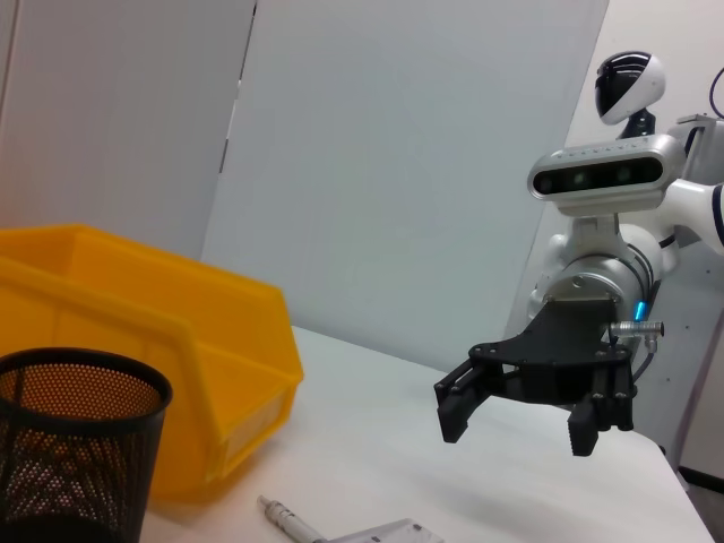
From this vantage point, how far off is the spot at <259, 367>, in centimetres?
52.2 centimetres
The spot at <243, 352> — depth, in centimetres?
52.7 centimetres
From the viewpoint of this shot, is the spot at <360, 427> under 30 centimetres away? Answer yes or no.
no
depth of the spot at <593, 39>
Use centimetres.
77.4 centimetres
